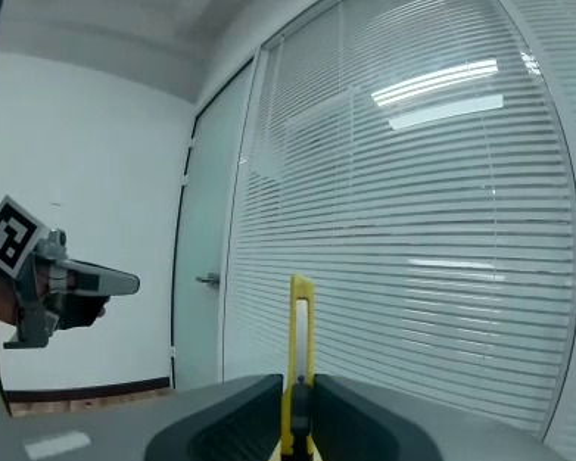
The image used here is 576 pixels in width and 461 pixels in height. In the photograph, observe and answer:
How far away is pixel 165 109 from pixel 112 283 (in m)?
1.974

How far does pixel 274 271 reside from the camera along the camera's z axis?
727mm

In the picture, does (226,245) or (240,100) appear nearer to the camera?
(226,245)

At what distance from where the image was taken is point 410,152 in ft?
1.537

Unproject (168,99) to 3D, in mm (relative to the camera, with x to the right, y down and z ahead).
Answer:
(-999, -1134, 1681)

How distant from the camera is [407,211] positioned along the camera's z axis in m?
0.452

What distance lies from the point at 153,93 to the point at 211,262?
158.3cm

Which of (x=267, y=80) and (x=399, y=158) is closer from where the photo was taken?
(x=399, y=158)

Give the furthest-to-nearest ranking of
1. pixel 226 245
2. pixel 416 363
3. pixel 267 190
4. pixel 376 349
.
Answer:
pixel 226 245 → pixel 267 190 → pixel 376 349 → pixel 416 363

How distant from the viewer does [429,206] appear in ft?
1.373

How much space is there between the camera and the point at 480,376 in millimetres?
269

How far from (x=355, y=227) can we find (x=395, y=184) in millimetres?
139

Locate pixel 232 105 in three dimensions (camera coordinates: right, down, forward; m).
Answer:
(-0.337, -0.764, 1.281)

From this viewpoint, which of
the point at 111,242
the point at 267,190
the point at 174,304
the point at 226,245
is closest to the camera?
the point at 267,190

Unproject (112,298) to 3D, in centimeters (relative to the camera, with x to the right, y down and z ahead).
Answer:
(-128.3, 44.6, 133.7)

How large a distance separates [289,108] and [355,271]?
678 mm

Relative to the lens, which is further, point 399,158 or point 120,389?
point 120,389

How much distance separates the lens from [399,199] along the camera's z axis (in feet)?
1.538

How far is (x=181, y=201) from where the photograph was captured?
1702mm

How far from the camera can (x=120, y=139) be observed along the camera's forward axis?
1.447 m

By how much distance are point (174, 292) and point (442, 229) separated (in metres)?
1.747

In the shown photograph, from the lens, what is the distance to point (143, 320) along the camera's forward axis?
1.451 metres

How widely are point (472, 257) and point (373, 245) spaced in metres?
0.213
